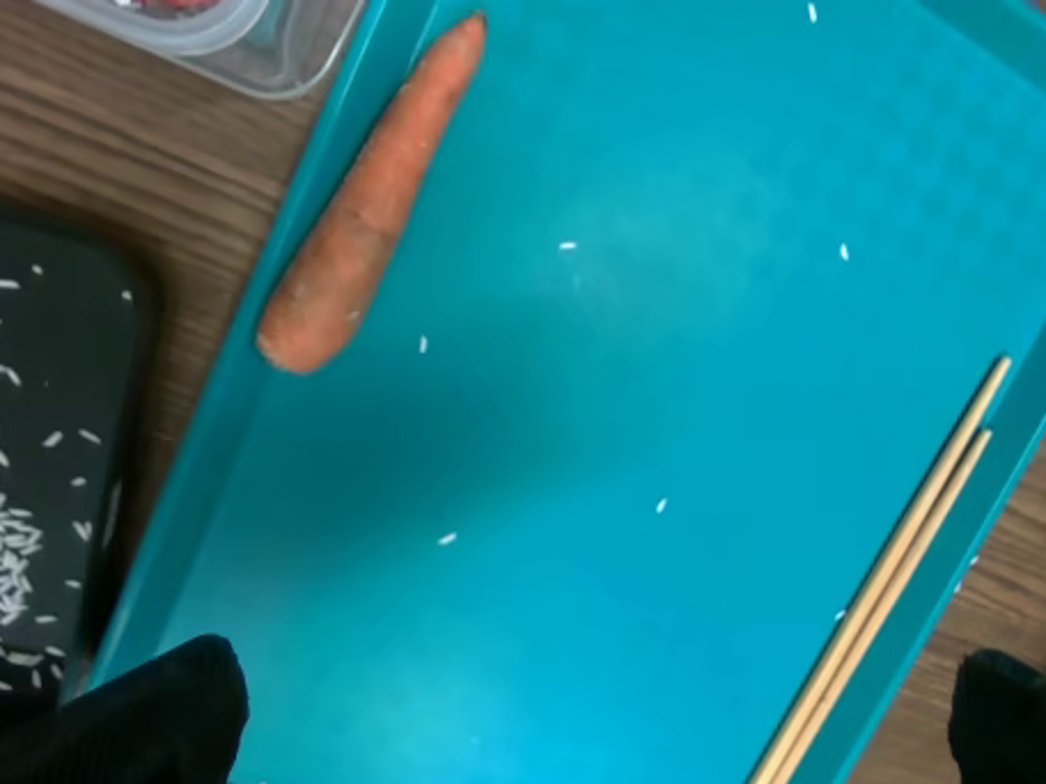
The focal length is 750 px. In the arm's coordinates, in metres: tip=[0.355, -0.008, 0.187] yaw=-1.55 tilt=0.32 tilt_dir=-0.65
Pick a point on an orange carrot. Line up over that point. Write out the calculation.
Orange carrot: at (331, 283)
Spot straight below the gripper: (495, 402)
Gap right in the image ≈ -0.052 m
Gap up in the image ≈ 0.045 m
Image right, in the arm's axes = (cos(yaw), sin(yaw)) = (cos(-1.55), sin(-1.55)) = (0.021, -1.000)
Image up, in the arm's axes = (-sin(yaw), cos(yaw)) = (1.000, 0.021)
Move = gap right × image right + gap up × image up = -0.052 × (0.021, -1.000) + 0.045 × (1.000, 0.021) = (0.044, 0.053) m
Target = tip + move = (0.355, -0.008) + (0.044, 0.053) = (0.399, 0.045) m
Distance to move = √(0.044² + 0.053²) = 0.069 m
Already lined up (within 0.02 m)? 0.069 ≥ 0.02, so no
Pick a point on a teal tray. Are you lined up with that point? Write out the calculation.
Teal tray: at (540, 672)
Spot straight below the gripper: (495, 402)
Gap right in the image ≈ 0.016 m
Gap up in the image ≈ -0.114 m
Image right, in the arm's axes = (cos(yaw), sin(yaw)) = (cos(-1.55), sin(-1.55)) = (0.021, -1.000)
Image up, in the arm's axes = (-sin(yaw), cos(yaw)) = (1.000, 0.021)
Move = gap right × image right + gap up × image up = 0.016 × (0.021, -1.000) + (-0.114) × (1.000, 0.021) = (-0.114, -0.018) m
Target = tip + move = (0.355, -0.008) + (-0.114, -0.018) = (0.241, -0.026) m
Distance to move = √((-0.114)² + (-0.018)²) = 0.115 m
Lined up (within 0.02 m)? 0.115 ≥ 0.02, so no
